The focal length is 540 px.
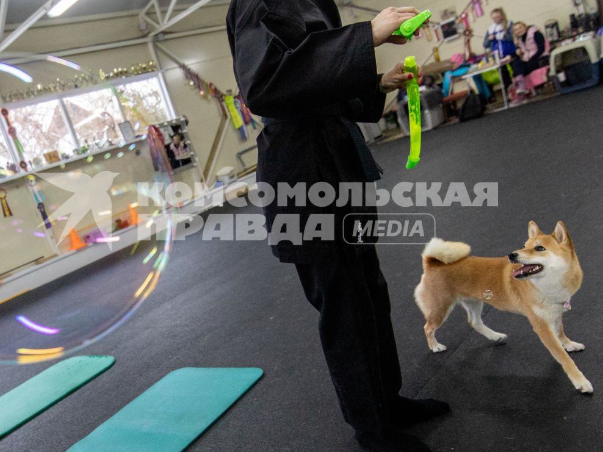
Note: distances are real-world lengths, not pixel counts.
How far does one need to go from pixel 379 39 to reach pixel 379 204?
5.13m

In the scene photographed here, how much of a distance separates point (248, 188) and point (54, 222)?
5.59 feet

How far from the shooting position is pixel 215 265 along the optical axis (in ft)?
18.3

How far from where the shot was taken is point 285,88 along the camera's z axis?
124 cm

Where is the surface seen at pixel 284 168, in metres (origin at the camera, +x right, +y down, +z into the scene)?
(-0.05, -0.16, 1.48)

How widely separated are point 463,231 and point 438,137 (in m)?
5.80

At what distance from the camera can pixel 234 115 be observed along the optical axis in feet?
36.9

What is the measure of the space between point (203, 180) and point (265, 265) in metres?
5.13

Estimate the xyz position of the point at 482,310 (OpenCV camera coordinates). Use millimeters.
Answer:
(845, 394, 2635)

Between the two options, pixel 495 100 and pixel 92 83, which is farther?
pixel 495 100

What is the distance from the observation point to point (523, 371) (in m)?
2.20

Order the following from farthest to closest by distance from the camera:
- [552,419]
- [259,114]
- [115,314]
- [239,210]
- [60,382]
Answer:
[239,210]
[60,382]
[115,314]
[552,419]
[259,114]

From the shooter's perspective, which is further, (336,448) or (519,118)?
(519,118)

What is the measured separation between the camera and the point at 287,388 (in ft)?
8.53

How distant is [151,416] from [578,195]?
3294 mm

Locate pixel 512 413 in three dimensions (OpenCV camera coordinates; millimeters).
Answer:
(728, 652, 1959)

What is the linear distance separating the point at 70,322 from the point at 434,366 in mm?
2188

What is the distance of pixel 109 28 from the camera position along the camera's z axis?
9.58 meters

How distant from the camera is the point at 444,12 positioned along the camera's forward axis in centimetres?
1271

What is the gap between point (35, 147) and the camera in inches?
322

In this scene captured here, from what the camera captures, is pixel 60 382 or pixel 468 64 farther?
pixel 468 64

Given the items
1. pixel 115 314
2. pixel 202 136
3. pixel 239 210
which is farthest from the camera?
pixel 202 136

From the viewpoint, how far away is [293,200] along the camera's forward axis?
1.49 metres
